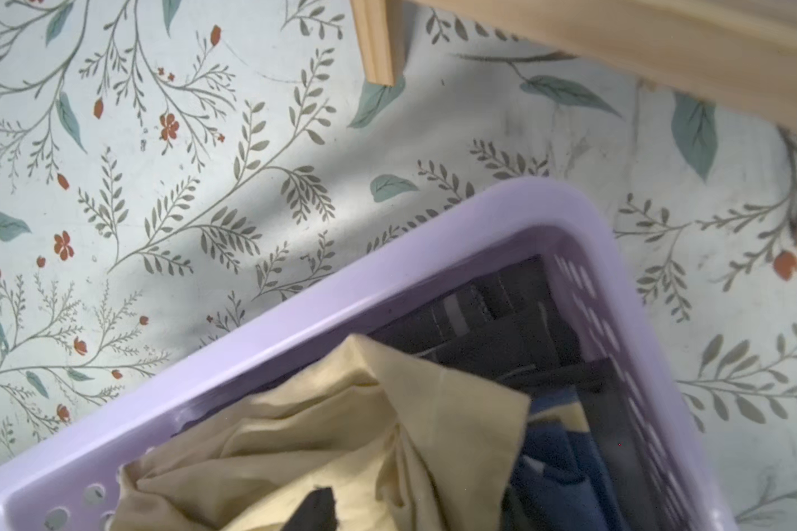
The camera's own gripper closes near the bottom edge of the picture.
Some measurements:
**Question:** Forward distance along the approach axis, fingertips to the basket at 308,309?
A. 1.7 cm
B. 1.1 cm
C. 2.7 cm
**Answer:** C.

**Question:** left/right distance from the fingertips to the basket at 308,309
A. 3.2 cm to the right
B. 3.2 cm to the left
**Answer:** B.

